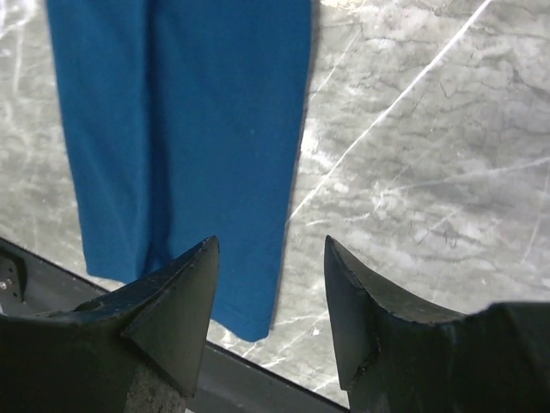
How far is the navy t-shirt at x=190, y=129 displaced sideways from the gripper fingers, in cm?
6.1 left
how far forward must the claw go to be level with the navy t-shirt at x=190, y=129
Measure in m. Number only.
0.115
